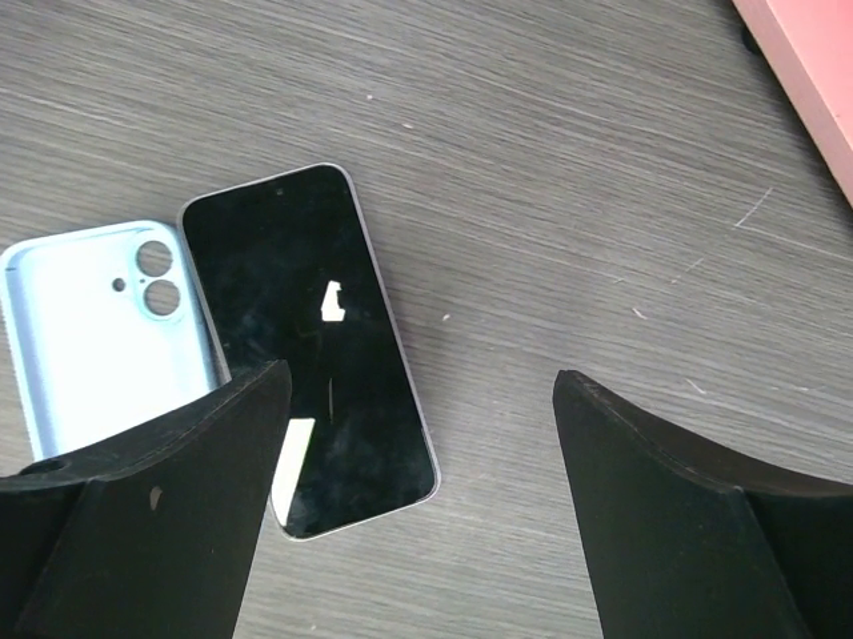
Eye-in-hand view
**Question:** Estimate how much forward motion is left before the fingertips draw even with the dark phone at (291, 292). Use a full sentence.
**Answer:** The forward distance from the fingertips along the gripper's axis to the dark phone is 7.5 cm.

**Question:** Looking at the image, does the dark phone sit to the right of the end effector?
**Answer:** nope

